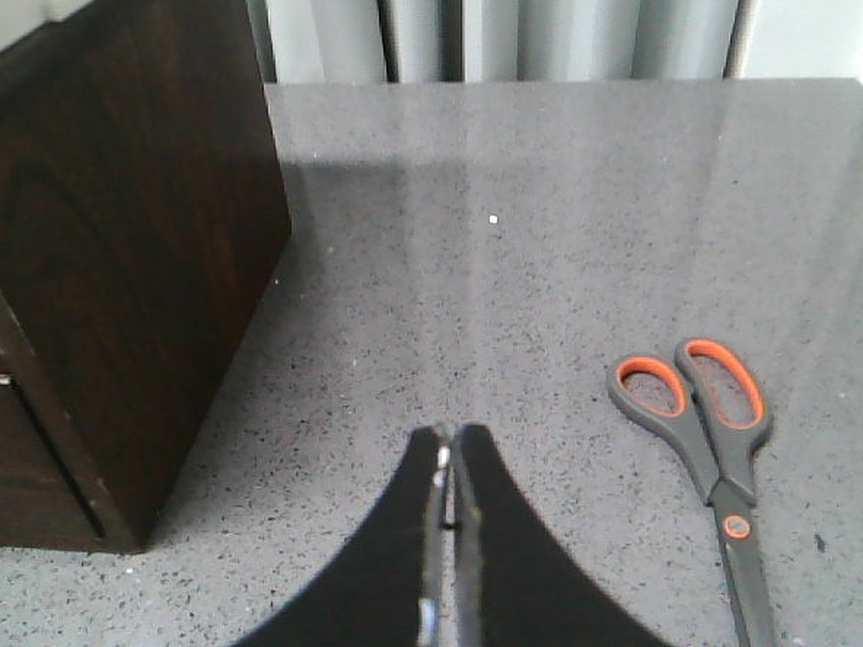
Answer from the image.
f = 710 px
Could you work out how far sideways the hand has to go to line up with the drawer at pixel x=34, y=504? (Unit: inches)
6.7 inches to the left

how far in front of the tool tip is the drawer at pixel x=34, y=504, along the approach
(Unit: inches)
roughly 5.8 inches

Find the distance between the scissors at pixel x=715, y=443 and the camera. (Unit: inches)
roughly 13.7 inches

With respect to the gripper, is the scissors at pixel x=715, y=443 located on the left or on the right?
right

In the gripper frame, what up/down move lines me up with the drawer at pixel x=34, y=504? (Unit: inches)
4.6 inches down

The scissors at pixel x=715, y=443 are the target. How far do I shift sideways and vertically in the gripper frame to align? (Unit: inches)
5.0 inches to the right / 4.9 inches down

